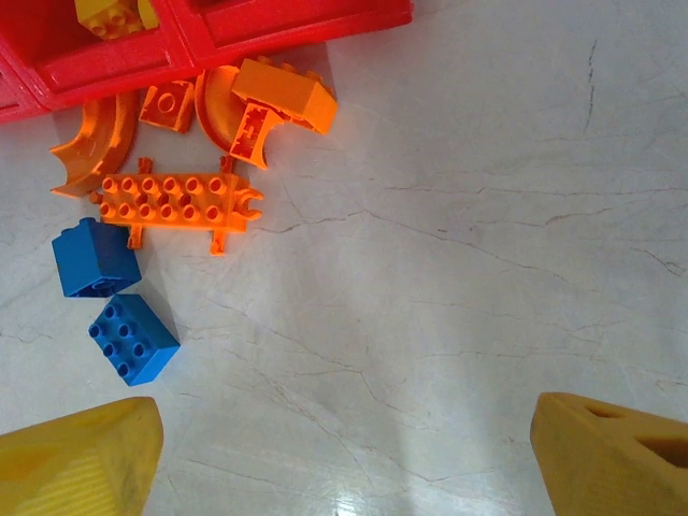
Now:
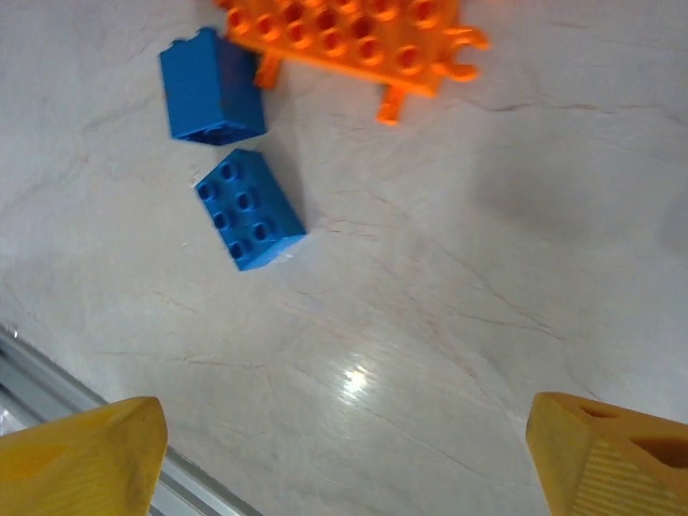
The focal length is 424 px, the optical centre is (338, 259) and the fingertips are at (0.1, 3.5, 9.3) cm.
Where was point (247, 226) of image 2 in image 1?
[129, 349]
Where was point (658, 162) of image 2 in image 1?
[376, 242]
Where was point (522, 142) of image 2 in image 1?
[301, 247]
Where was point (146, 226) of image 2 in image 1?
[54, 375]
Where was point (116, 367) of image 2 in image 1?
out of view
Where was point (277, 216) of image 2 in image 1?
[151, 336]
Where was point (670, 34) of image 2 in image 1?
[359, 173]
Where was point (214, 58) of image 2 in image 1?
[91, 236]
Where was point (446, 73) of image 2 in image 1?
[243, 216]
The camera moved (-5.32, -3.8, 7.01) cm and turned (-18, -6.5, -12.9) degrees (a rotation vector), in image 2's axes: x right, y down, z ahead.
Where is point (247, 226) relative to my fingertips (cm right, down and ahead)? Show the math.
Same point in image 1: (129, 349)
Lens distortion: small
Without the rotation = (129, 349) rotated by (18, 6.5, 12.9) degrees = (187, 173)
Parallax in x = 187 - 247 = -60 px
Pixels from centre = 187 - 338 = -151 px
Depth = (focal length * move right - pixels from centre * move ahead) / parallax = (424 * (-5.32) - (-151) * 7.01) / (-60) = (-2255.68 - (-1058.51)) / (-60) = -1197.17 / (-60) = 20.0 cm
Right of the camera = (x - centre x) * depth / focal length = (247 - 338) * 20.0 / 424 = -4.3 cm
Down from the camera = (y - centre y) * depth / focal length = (226 - 259) * 20.0 / 424 = -1.6 cm
Offset = (right, down, depth) - fingertips = (-4.3, -1.6, 20.0) - (0.1, 3.5, 9.3) = (-4.4, -5.1, 10.7) cm
Would closing now pinch that exact spot? no
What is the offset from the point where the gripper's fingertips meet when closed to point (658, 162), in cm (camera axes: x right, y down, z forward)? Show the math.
Same point in image 1: (376, 242)
Lens distortion: small
Without the rotation = (376, 242) rotated by (18, 6.5, 12.9) degrees = (448, 117)
Parallax in x = 448 - 658 = -210 px
Pixels from centre = 448 - 338 = 110 px
Depth = (focal length * move right - pixels from centre * move ahead) / parallax = (424 * (-5.32) - 110 * 7.01) / (-210) = (-2255.68 - 771.1) / (-210) = -3026.78 / (-210) = 14.4 cm
Right of the camera = (x - centre x) * depth / focal length = (658 - 338) * 14.4 / 424 = 10.9 cm
Down from the camera = (y - centre y) * depth / focal length = (162 - 259) * 14.4 / 424 = -3.3 cm
Offset = (right, down, depth) - fingertips = (10.9, -3.3, 14.4) - (0.1, 3.5, 9.3) = (10.8, -6.8, 5.1) cm
Would closing now pinch that exact spot? no
